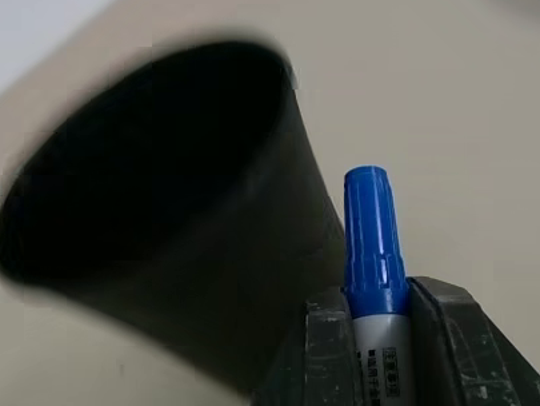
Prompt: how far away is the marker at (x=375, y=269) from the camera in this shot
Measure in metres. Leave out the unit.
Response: 0.098

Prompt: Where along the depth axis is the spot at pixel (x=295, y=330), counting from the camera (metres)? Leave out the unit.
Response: 0.077

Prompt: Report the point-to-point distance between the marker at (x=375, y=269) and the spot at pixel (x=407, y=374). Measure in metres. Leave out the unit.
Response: 0.021

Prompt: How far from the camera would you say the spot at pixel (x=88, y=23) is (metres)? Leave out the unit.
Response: 0.526

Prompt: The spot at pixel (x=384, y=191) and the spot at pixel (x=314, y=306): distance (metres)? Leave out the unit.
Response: 0.037

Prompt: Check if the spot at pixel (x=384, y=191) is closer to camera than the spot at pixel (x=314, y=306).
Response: No.

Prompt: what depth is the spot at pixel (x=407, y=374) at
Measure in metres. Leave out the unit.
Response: 0.085

